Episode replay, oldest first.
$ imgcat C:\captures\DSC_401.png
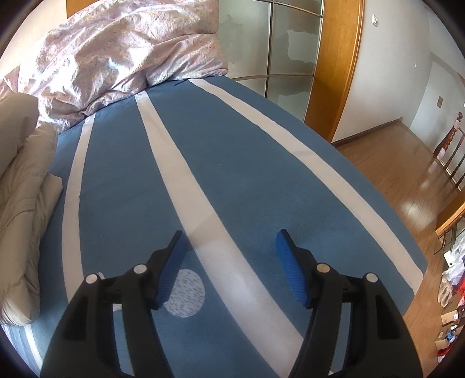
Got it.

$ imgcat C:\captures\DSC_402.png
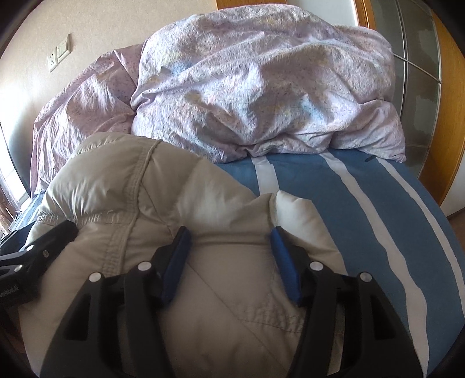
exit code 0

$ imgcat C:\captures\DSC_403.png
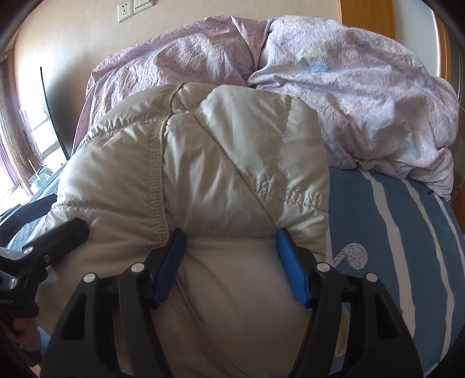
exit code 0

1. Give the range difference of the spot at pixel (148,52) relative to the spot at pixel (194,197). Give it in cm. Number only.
20.1
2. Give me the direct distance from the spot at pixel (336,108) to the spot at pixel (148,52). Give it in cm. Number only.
45.0
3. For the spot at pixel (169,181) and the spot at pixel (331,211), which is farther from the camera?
spot at pixel (331,211)
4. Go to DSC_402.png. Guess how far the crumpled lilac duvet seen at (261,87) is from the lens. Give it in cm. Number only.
22.2
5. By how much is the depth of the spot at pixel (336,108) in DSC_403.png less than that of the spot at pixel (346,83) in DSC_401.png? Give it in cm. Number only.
56.0
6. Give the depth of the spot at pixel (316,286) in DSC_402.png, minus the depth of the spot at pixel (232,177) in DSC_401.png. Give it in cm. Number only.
-8.8
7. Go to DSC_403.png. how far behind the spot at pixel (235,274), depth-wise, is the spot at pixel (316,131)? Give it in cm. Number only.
3.0
